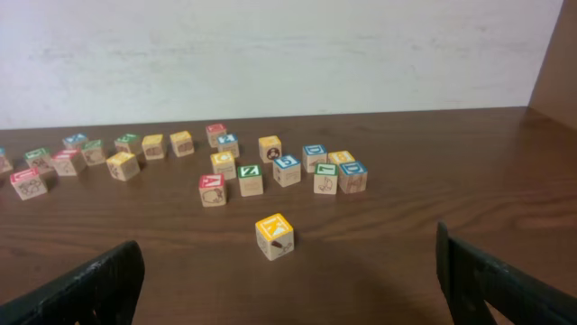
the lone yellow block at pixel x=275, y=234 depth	29.1 cm
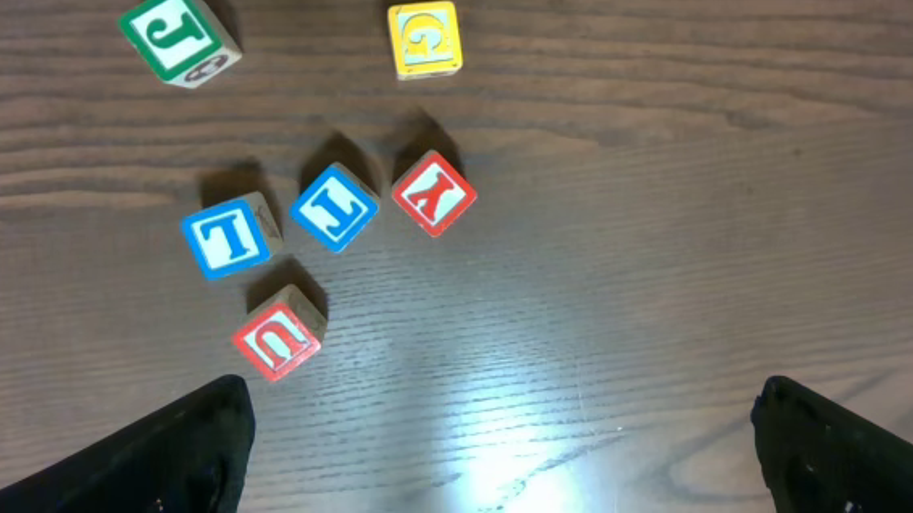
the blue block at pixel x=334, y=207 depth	24.0 cm
